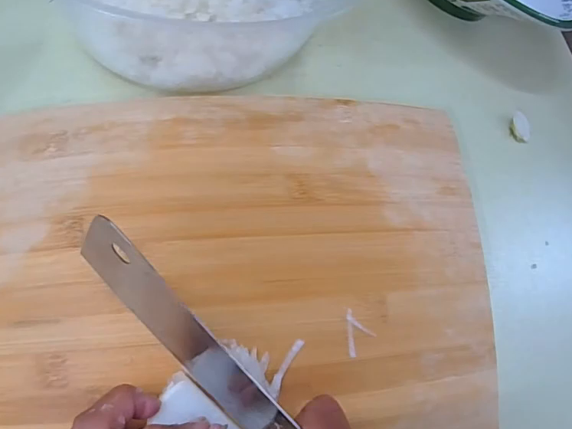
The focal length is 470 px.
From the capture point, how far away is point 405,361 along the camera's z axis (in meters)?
0.287

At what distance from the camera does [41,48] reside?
12.18 inches

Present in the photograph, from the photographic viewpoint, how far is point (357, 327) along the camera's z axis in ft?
0.933

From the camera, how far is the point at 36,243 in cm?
24.7

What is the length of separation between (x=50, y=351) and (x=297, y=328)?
5.66 inches

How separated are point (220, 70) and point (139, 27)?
61 mm

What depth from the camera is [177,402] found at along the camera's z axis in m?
0.223

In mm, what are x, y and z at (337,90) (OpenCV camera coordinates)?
(42, -98, 360)

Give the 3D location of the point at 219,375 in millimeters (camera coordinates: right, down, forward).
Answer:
(-34, 86, 240)

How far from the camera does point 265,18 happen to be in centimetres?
31.3

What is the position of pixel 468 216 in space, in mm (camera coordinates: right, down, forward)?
(137, -3, 336)

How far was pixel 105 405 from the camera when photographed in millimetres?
187

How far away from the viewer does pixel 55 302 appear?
0.789 ft

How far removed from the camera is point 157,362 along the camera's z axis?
0.246 metres
